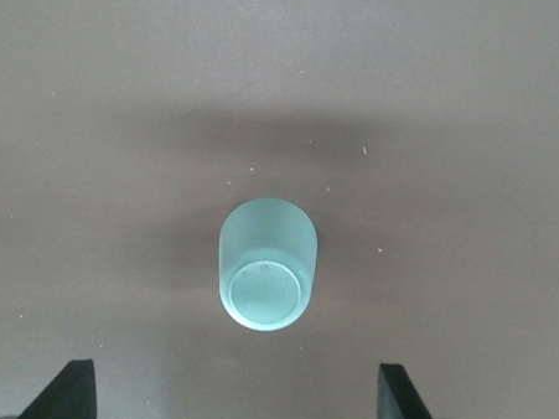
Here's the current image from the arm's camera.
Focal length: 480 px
**Question:** up or down, end-effector frame, gripper line to the cup at column 267, row 265, how far
**Answer:** Up 6 mm.

**Question:** How far does the camera sit from the cup at column 267, row 265?
**Answer:** 290 mm.

**Question:** Work out how far left or right the cup at column 267, row 265 is from the claw.
**Answer:** Right 8 mm.

